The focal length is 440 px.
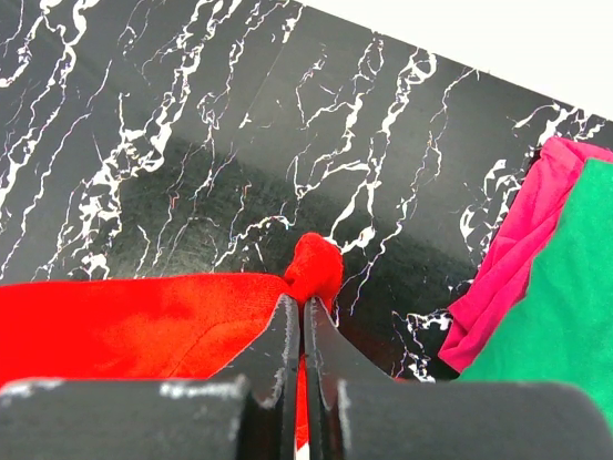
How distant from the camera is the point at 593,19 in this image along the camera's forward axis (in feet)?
1.251

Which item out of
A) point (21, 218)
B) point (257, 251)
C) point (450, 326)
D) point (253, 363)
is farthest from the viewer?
point (21, 218)

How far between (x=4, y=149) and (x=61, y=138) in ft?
0.208

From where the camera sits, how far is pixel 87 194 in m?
0.428

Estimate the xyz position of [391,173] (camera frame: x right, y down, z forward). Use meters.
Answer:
(0.077, -0.051, 0.395)

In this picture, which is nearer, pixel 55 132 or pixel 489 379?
pixel 489 379

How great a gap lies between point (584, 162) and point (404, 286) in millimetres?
169

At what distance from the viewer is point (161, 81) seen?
0.439 metres

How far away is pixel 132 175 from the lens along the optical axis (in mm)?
425

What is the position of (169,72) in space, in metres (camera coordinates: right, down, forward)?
(-0.138, -0.157, 0.440)

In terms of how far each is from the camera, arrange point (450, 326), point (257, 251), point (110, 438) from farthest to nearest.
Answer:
point (257, 251) → point (450, 326) → point (110, 438)

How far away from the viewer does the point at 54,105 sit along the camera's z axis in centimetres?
44.9

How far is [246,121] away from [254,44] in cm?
7.9

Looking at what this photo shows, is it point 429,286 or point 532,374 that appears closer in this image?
point 532,374

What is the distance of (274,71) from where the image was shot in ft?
1.400

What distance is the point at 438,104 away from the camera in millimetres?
402

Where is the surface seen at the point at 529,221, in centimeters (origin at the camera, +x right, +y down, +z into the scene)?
(18.7, -0.7, 36.3)

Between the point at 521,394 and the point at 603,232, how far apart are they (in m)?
0.356

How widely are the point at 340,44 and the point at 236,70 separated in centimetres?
10.4

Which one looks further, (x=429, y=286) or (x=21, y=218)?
(x=21, y=218)

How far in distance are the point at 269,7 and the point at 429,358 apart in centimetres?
36.7

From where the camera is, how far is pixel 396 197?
15.40 inches

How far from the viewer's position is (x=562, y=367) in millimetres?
305
